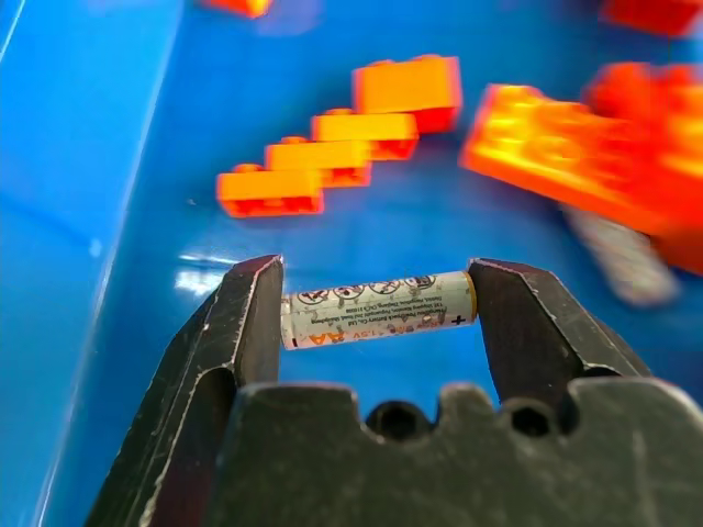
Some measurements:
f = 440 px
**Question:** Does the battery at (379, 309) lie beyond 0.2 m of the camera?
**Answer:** no

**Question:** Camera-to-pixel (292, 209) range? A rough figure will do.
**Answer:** 0.14 m

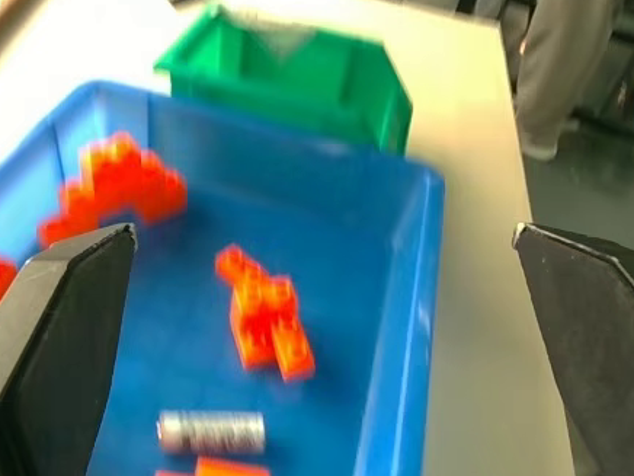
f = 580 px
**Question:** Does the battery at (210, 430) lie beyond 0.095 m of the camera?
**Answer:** yes

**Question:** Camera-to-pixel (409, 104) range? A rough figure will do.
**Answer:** 0.42 m

